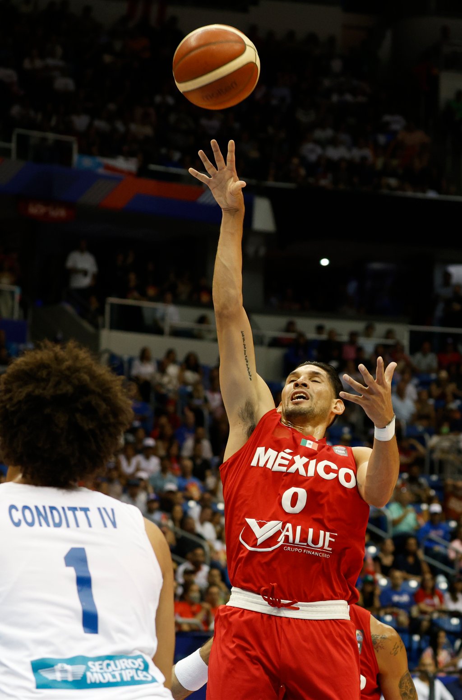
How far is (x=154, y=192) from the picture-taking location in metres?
20.1

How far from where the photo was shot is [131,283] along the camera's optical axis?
1947cm

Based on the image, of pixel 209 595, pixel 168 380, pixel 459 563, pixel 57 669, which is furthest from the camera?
pixel 168 380

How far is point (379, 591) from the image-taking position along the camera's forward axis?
11.8 metres

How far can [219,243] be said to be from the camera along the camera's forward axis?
4.96m

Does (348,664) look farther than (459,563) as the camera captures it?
No

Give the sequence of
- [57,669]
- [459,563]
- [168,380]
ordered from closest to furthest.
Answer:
[57,669] → [459,563] → [168,380]

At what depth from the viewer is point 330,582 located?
4289 millimetres

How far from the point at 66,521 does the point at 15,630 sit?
337 millimetres

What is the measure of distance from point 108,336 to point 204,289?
10.6 feet

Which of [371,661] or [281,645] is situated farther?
[371,661]

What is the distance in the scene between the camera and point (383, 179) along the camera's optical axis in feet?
72.6

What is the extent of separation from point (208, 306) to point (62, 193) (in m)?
3.84

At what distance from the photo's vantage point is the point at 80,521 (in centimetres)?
271

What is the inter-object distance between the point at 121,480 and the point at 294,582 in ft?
28.5

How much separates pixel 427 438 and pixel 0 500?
14981 mm

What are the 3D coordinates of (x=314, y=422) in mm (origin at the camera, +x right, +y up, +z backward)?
(418, -360, -4750)

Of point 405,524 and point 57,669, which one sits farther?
point 405,524

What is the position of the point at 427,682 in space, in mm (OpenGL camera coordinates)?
(1854, -3131, -8961)

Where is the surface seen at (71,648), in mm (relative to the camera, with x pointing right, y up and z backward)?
(-418, -780, -2490)

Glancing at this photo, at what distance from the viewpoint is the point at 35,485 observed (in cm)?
276

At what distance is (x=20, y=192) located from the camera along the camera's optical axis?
18.8 meters

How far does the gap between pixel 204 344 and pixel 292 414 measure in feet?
47.8
